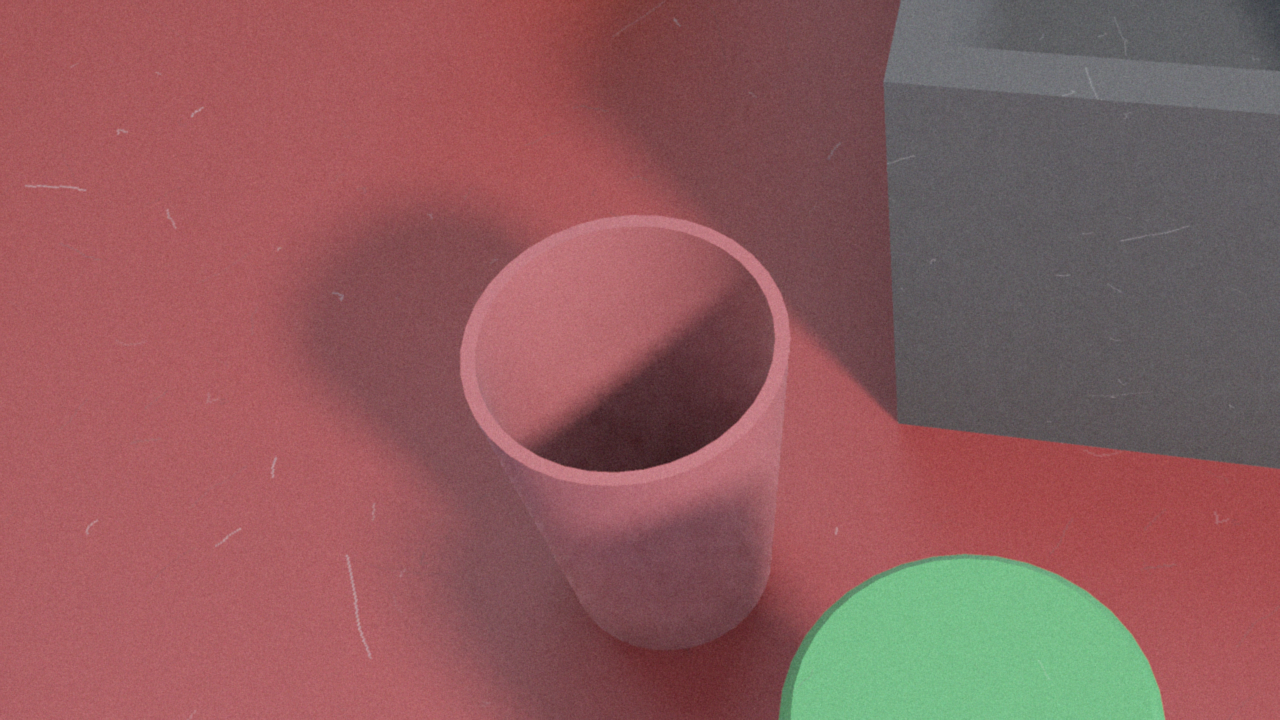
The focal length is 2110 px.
Quick check: how far is the point at 187,119 from the cup located at 635,393?
A) 18.8 cm
B) 63.1 cm
C) 34.4 cm
Answer: A
Where along the depth axis is the point at 628,258, counting from the camera?
A) 97.0 cm
B) 210.9 cm
C) 44.6 cm
Answer: C
Which one is closer up, the cup located at 635,393 or the point at 187,119?
A) the cup located at 635,393
B) the point at 187,119
Answer: A
